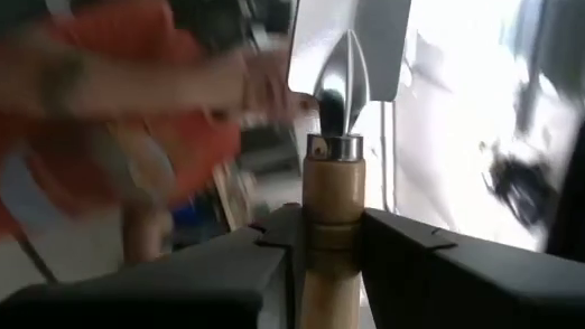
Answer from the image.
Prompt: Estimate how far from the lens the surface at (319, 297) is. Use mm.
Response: 91

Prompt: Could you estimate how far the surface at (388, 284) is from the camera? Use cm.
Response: 7.4

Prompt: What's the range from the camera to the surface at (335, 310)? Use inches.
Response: 3.6

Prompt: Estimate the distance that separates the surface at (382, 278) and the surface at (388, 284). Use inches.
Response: 0.1

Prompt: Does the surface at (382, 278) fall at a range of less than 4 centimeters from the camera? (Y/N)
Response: N

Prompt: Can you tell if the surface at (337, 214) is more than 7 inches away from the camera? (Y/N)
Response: N

